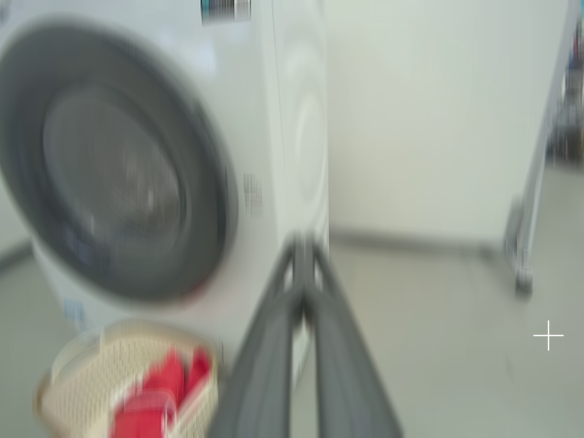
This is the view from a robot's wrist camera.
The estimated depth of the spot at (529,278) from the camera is 0.813 meters.
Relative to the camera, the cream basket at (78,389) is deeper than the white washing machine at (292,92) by 0.091 meters.
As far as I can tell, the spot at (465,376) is 0.613 meters from the camera.
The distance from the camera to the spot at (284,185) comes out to 0.461 meters.
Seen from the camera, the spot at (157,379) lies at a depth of 0.540 meters.
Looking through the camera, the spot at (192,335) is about 0.611 meters away.
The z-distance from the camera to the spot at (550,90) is 0.737 meters.
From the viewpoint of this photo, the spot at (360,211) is 1.042 meters away.
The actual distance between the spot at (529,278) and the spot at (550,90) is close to 0.489 meters.
